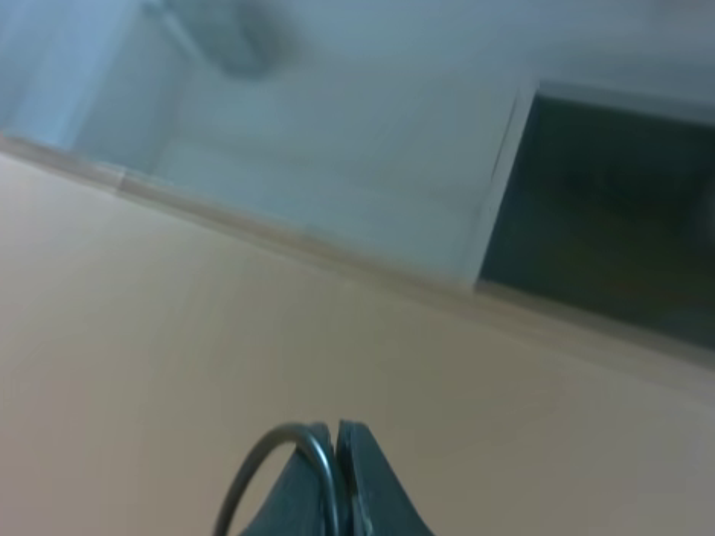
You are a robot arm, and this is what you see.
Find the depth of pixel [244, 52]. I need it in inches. About 78.8 inches.
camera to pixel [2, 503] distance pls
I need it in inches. About 24.1 inches.
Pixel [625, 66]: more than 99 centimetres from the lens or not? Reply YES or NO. YES.
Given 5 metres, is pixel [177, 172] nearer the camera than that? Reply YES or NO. YES.
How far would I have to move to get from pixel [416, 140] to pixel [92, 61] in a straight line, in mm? About 1383 millimetres.
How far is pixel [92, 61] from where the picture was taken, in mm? About 1980 millimetres.
